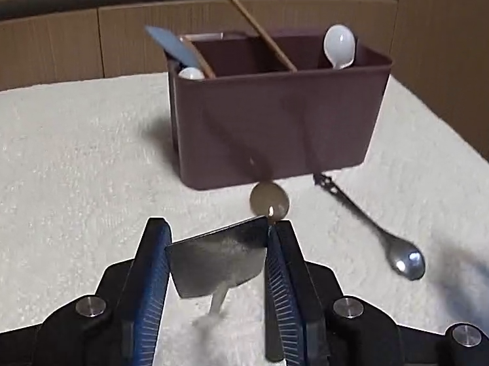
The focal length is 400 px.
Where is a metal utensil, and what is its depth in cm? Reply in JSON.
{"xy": [406, 258], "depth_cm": 26.4}
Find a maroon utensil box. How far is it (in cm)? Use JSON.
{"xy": [256, 122], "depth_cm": 31.1}
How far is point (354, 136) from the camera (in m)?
0.346
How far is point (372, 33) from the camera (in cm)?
58.0
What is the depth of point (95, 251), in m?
0.276
